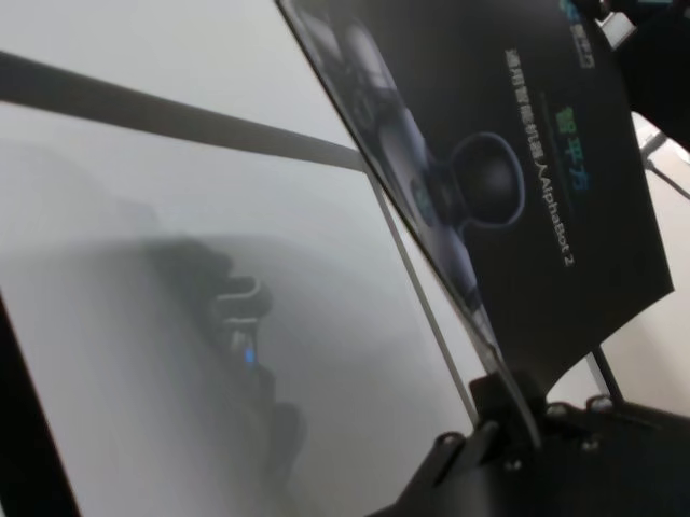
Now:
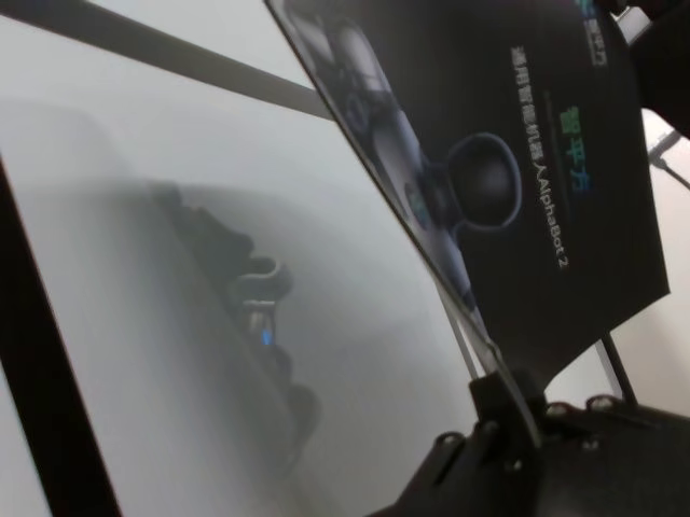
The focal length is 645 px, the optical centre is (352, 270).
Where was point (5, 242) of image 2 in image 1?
out of view
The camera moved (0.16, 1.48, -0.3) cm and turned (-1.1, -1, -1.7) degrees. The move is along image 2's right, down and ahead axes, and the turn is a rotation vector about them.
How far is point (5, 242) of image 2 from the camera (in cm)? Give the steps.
In image 1: out of view, so can't triangulate
Depth by eye: about 13.8 cm
